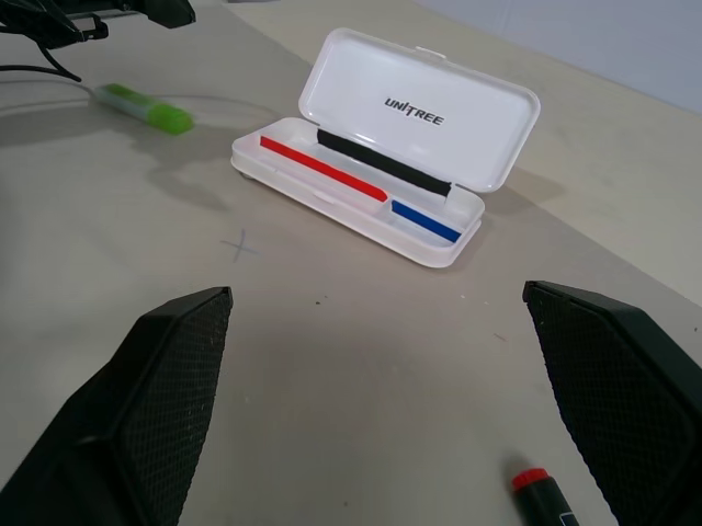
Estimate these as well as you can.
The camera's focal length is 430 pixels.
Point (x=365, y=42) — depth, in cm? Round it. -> about 35 cm
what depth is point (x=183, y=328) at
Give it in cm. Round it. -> about 7 cm
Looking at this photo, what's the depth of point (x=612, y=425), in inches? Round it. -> about 3 in
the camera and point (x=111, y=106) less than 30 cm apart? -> no
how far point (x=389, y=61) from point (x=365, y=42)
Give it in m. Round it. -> about 0.03 m
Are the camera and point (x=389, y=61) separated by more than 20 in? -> no
